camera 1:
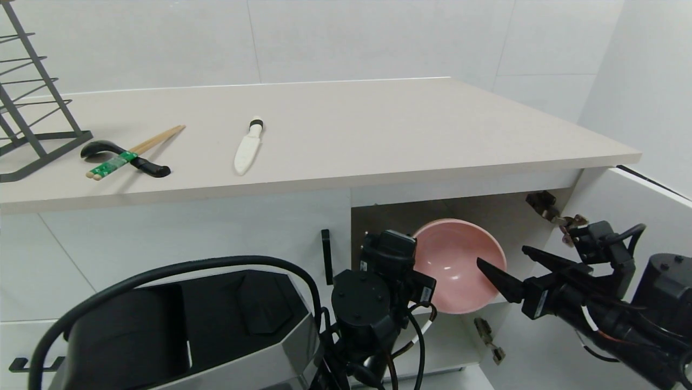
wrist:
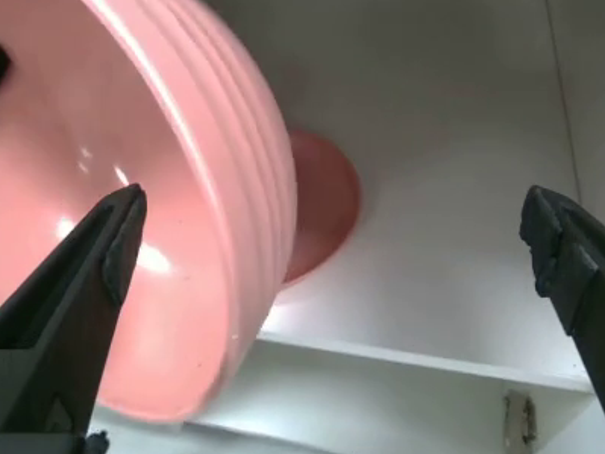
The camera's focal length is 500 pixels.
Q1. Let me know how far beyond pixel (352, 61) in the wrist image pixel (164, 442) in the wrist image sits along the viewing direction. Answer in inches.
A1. Approx. 8.0 in.

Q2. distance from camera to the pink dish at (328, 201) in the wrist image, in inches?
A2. Approx. 13.9 in.

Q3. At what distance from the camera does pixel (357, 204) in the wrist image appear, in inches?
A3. Approx. 13.8 in.

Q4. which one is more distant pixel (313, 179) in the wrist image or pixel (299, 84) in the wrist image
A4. Pixel (299, 84) in the wrist image.

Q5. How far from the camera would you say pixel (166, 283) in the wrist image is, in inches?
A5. Approx. 7.4 in.

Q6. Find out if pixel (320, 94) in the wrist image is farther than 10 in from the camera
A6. Yes.

